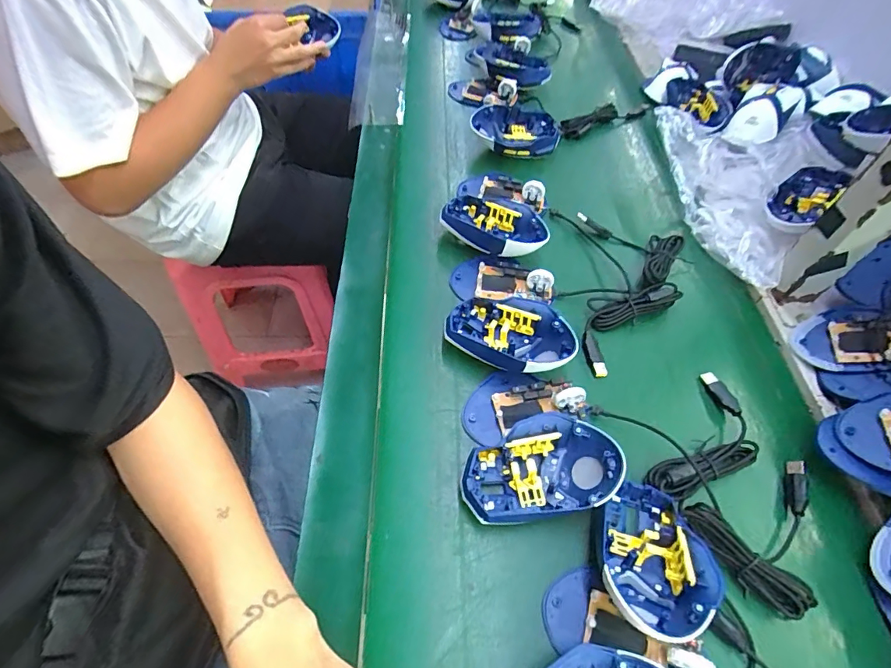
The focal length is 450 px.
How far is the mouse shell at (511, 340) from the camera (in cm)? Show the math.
Opposite edges: (443, 335), (576, 335)
Actual size ≈ 12.7 cm
Size in pixels = 576 − 443 = 133 px
Depth = focal length × actual size ÷ size in pixels = 450 × 12.7 ÷ 133 = 43.0 cm
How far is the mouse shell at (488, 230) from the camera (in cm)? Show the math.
Opposite edges: (440, 221), (549, 234)
Actual size ≈ 12.5 cm
Size in pixels = √((549 − 440)² + (234 − 221)²) = 110 px
Depth = focal length × actual size ÷ size in pixels = 450 × 12.5 ÷ 110 = 51.1 cm
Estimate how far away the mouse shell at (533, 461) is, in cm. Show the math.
Opposite edges: (460, 489), (625, 456)
Actual size ≈ 13.3 cm
Size in pixels = √((625 − 460)² + (489 − 456)²) = 168 px
Depth = focal length × actual size ÷ size in pixels = 450 × 13.3 ÷ 168 = 35.6 cm
